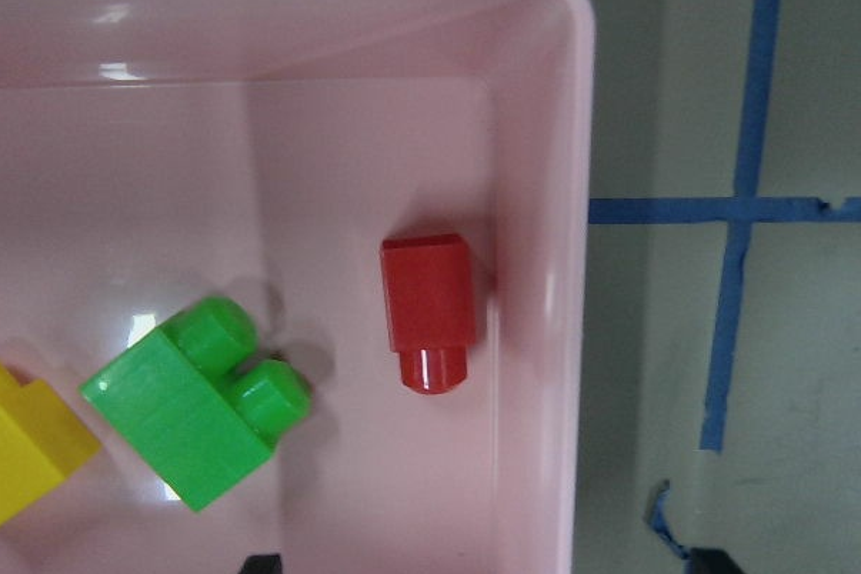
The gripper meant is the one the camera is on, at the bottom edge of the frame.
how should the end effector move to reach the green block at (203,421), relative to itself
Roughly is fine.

left 10 cm; up 1 cm; forward 8 cm

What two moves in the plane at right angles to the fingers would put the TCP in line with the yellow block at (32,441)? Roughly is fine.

left 16 cm; up 1 cm

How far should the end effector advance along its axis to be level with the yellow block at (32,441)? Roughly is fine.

about 9 cm

